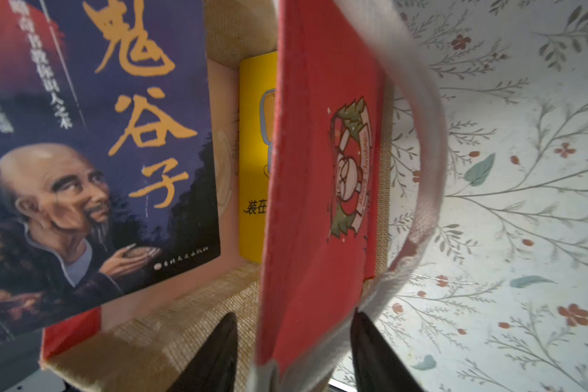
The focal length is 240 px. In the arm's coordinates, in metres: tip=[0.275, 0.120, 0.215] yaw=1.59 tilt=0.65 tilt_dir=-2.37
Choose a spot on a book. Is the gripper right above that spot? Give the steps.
Book: at (92, 159)
Going straight down, the gripper lands at: (381, 237)
Offset right in the image ≈ -0.107 m
Offset up in the image ≈ 0.065 m
Image right, in the arm's axes = (cos(yaw), sin(yaw)) = (cos(1.59), sin(1.59)) = (-0.019, 1.000)
Image up, in the arm's axes = (-sin(yaw), cos(yaw)) = (-1.000, -0.019)
Move = offset right × image right + offset up × image up = -0.107 × (-0.019, 1.000) + 0.065 × (-1.000, -0.019) = (-0.063, -0.108) m
Target = tip + move = (0.275, 0.120) + (-0.063, -0.108) = (0.212, 0.012) m
Length of the move = √((-0.063)² + (-0.108)²) = 0.125 m
Lined up (within 0.02 m)? 0.125 ≥ 0.02, so no
